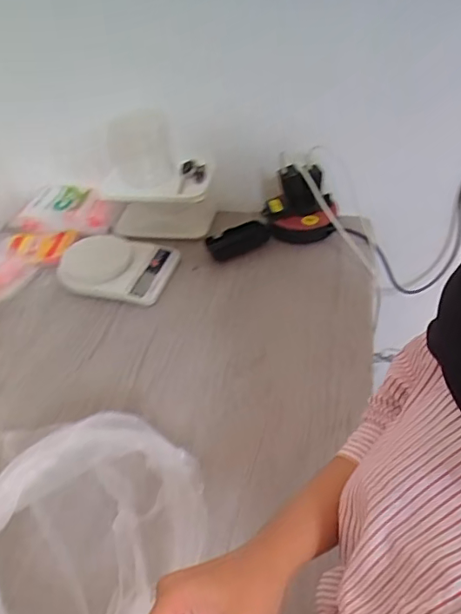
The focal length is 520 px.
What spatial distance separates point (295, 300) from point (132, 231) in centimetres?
34.6

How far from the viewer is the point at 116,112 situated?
733 millimetres

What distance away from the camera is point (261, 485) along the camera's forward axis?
1.853ft

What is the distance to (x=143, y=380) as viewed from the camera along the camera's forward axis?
0.676 metres

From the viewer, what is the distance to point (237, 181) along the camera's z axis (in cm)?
86.8

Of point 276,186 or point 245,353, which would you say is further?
point 276,186

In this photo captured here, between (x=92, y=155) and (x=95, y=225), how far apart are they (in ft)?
0.455

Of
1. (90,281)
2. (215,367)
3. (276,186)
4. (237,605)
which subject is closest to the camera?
(237,605)

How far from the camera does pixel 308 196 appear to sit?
0.874 metres

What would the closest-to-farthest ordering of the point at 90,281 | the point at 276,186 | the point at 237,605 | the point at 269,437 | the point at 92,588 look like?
the point at 237,605
the point at 92,588
the point at 269,437
the point at 90,281
the point at 276,186

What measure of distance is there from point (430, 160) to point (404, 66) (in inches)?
7.16

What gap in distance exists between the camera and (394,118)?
0.807 m

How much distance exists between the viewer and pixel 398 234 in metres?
0.942

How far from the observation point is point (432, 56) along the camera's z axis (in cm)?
75.2

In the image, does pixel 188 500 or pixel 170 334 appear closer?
pixel 188 500

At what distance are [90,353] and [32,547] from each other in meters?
0.269

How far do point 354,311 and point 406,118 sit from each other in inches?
12.84

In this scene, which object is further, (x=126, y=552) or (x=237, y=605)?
(x=126, y=552)

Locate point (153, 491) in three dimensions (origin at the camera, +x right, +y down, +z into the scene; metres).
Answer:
(-0.079, 0.190, 0.531)

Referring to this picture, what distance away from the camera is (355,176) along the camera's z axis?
857mm

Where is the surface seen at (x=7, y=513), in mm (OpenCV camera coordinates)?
(-177, 165, 411)

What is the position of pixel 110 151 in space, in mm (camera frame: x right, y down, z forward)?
(-199, -257, 858)

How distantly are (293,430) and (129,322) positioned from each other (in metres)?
0.295
